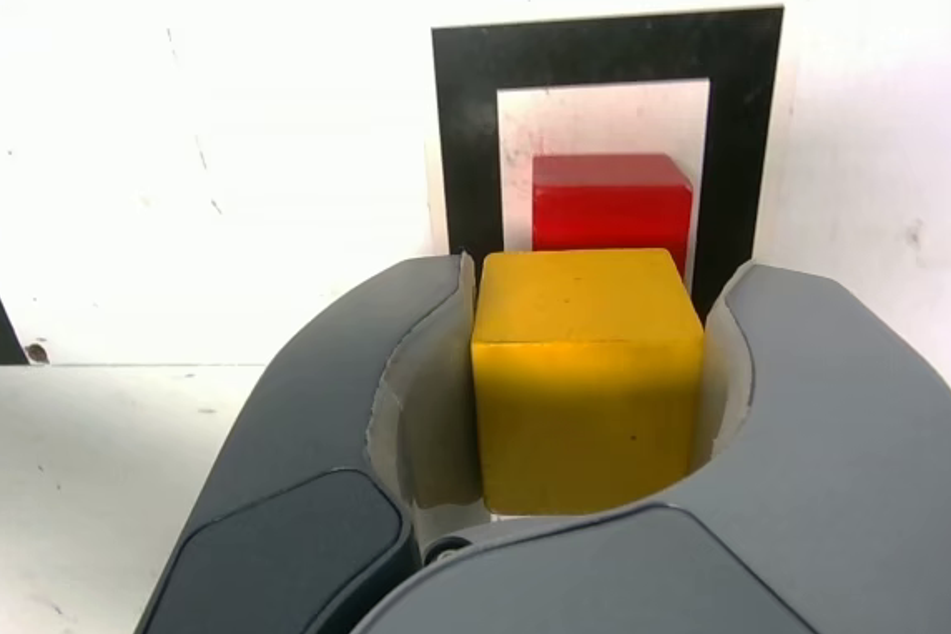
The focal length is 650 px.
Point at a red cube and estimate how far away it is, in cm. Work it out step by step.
Location: (594, 200)
Endpoints: (533, 200), (690, 217)
Apparent size = √((690 − 533)² + (217 − 200)²) = 158 px
Physical size ≈ 3.9 cm
Depth = focal length × physical size / apparent size = 650 × 3.9 / 158 = 16.0 cm
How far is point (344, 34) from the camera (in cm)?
18.8
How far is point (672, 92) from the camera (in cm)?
18.7
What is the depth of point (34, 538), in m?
0.294
